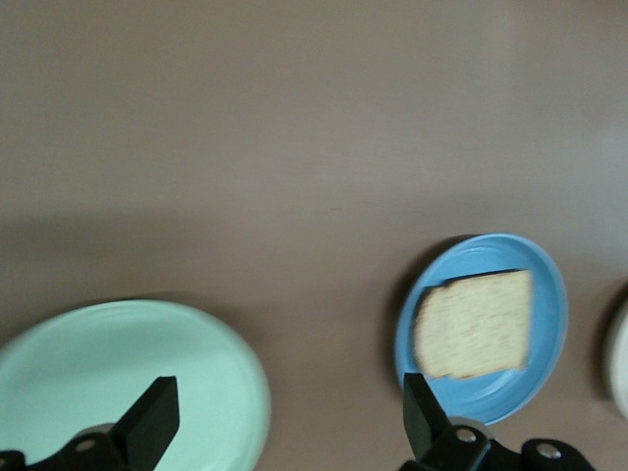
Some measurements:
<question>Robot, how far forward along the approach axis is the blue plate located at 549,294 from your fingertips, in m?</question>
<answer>Along the tool axis, the blue plate located at 549,294 sits beyond the tool tip by 0.238 m.</answer>
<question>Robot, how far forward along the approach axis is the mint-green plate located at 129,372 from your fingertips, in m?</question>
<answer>Along the tool axis, the mint-green plate located at 129,372 sits beyond the tool tip by 0.125 m.</answer>
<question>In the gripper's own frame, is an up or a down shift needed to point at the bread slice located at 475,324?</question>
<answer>In gripper coordinates, pointing straight at the bread slice located at 475,324 requires the gripper to move down.</answer>
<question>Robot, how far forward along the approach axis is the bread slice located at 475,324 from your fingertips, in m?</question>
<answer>Along the tool axis, the bread slice located at 475,324 sits beyond the tool tip by 0.217 m.</answer>
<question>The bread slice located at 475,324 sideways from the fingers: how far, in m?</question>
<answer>Centering the tool tip on the bread slice located at 475,324 calls for a sideways translation of 0.170 m to the right.</answer>
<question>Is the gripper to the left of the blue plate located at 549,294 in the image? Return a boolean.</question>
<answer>True</answer>
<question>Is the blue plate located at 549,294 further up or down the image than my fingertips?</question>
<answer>The blue plate located at 549,294 is further up in the image.</answer>
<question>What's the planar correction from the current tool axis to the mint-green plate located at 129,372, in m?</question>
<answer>The alignment correction needed for the mint-green plate located at 129,372 in the end effector's frame is 0.136 m to the left and 0.052 m down.</answer>
